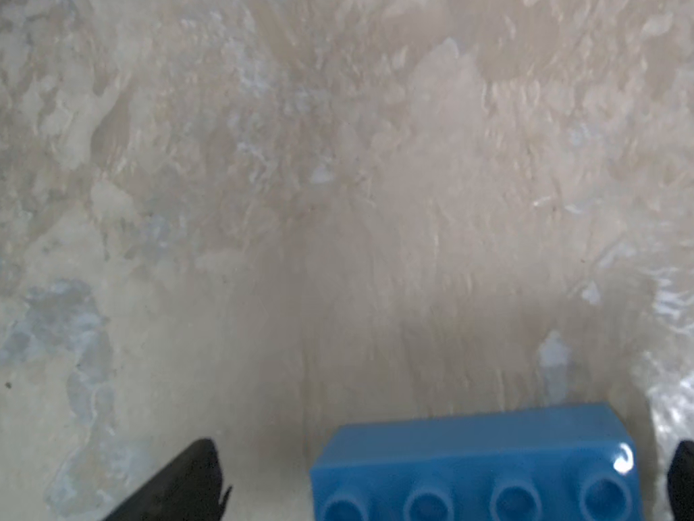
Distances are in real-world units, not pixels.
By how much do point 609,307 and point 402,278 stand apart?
0.05 meters

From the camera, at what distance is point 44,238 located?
137 millimetres

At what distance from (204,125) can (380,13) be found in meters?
0.05

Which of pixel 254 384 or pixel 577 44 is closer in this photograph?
pixel 577 44

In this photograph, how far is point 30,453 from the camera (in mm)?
140

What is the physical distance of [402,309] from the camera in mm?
112

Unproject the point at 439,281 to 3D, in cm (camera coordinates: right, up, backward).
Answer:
(2.3, -0.5, -11.0)

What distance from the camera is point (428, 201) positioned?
110 mm

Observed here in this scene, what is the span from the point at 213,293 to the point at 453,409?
0.07 m

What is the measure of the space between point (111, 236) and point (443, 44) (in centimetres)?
9.6

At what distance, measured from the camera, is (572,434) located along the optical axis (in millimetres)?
88

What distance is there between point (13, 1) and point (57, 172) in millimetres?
44

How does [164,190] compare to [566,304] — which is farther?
[164,190]

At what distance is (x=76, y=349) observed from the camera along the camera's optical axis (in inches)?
5.33

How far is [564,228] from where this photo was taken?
10.2cm

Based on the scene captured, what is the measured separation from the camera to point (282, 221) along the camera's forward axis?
120 mm

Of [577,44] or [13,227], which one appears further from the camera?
[13,227]

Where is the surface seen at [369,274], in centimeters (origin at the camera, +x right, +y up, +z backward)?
(0.6, -0.3, -11.4)

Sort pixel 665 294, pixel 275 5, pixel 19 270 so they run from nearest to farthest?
1. pixel 665 294
2. pixel 275 5
3. pixel 19 270

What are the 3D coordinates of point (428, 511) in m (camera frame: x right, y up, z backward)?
(0.017, -0.046, -0.092)

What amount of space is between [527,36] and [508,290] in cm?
5.9

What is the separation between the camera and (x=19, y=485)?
142mm

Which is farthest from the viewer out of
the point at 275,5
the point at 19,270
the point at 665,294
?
the point at 19,270
